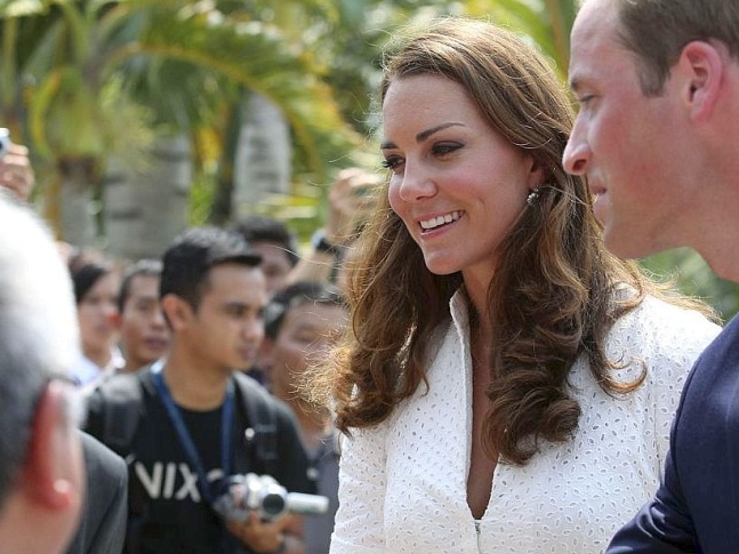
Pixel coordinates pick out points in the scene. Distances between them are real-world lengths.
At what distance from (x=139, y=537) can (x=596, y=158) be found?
3.48 m

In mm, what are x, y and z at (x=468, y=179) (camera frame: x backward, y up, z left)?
(-3244, 218, -223)

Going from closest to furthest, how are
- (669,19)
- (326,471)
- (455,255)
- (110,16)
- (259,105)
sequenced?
(669,19), (455,255), (326,471), (110,16), (259,105)

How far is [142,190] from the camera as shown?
1402cm

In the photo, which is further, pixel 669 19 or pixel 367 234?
pixel 367 234

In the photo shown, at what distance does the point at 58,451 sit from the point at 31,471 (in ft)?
0.13

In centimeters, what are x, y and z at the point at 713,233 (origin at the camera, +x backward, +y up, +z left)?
(-226, 7, -54)

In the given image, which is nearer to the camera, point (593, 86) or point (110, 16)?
point (593, 86)

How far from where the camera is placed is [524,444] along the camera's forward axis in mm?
3067

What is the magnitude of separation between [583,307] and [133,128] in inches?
398

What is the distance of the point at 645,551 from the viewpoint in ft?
8.36

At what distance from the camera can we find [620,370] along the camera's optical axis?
3.08 metres

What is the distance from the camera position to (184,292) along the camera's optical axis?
20.8ft

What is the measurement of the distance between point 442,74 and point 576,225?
46cm

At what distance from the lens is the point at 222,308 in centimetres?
628

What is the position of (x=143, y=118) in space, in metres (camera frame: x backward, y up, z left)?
(-13.25, 1.46, 2.08)

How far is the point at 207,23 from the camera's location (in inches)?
496

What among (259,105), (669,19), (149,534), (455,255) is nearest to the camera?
(669,19)

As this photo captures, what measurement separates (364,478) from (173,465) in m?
2.29

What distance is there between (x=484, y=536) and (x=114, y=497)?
1.03 metres

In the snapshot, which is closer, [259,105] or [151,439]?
[151,439]

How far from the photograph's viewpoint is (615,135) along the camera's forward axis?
7.62 feet

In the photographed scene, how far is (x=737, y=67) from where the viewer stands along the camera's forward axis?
2185mm
